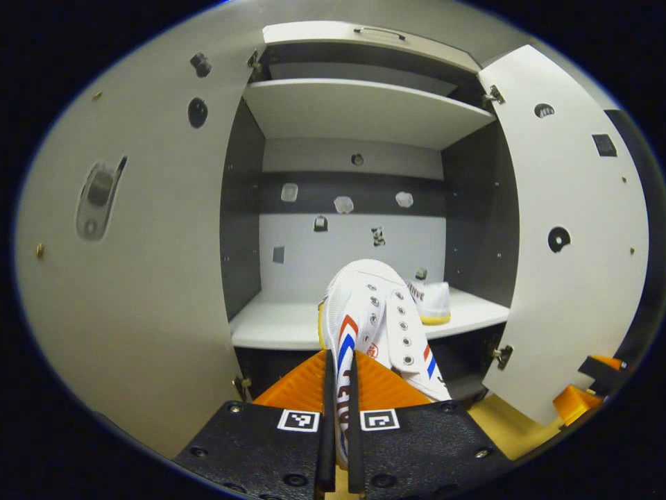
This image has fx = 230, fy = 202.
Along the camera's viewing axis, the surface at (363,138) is 0.527m out.
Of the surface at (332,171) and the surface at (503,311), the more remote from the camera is the surface at (332,171).
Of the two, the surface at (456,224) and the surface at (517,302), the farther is the surface at (456,224).
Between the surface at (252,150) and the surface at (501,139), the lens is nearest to the surface at (501,139).
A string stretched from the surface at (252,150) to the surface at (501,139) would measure 0.522m.
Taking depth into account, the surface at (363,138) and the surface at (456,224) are 0.362m apart.
